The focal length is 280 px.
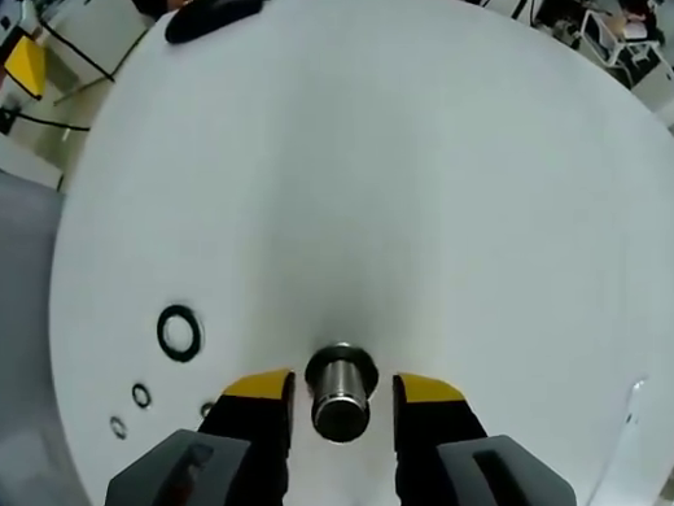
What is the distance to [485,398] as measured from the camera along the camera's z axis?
0.135 meters

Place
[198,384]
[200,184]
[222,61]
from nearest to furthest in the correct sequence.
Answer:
[198,384], [200,184], [222,61]

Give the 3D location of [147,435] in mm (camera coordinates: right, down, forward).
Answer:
(-136, 131, 130)

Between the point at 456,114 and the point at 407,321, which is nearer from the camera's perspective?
the point at 407,321

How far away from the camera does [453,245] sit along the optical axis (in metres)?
0.151

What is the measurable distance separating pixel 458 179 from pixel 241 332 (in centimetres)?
16.0

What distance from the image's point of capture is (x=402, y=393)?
86 mm

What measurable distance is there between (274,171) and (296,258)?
0.056 meters

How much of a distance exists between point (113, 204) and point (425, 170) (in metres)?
0.228

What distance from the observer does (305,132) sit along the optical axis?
0.165 m

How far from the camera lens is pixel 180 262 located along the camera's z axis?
15.1 cm

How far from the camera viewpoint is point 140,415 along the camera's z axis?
0.133 metres

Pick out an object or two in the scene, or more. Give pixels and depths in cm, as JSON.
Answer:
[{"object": "large bolt", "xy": [338, 392], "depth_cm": 8.8}]

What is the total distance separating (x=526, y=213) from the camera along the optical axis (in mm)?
155

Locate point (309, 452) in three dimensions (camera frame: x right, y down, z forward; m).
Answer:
(-0.016, 0.117, 0.131)

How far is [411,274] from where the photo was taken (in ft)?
0.489

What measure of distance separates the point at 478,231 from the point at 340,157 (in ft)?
0.315

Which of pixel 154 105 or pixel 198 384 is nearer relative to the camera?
pixel 198 384
